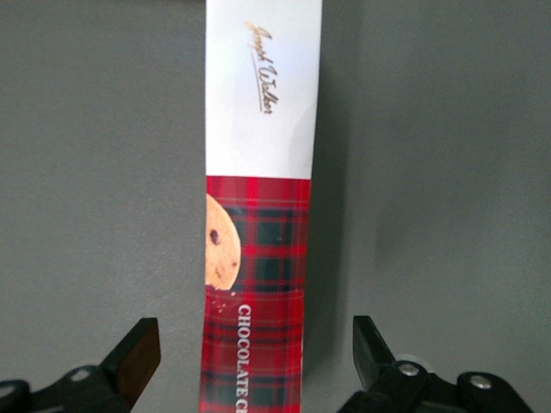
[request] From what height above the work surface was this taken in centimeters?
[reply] 20.2 centimeters
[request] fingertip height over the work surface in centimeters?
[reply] 4.5 centimeters
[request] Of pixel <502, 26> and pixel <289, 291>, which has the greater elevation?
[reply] pixel <289, 291>
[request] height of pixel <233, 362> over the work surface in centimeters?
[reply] 8.8 centimeters
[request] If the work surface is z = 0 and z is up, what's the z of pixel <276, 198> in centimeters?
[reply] 8.7 centimeters
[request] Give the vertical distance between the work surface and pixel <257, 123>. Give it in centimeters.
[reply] 8.6 centimeters
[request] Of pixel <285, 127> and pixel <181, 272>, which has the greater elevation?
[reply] pixel <285, 127>
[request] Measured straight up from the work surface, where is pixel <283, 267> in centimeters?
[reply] 8.7 centimeters
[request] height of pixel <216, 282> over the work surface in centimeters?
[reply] 8.7 centimeters
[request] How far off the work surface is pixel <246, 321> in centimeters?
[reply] 8.8 centimeters
